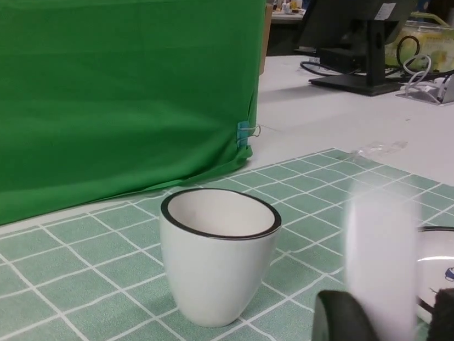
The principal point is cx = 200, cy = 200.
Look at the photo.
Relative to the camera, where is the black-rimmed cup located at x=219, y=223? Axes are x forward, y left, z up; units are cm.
(34.0, -1.3, -1.6)
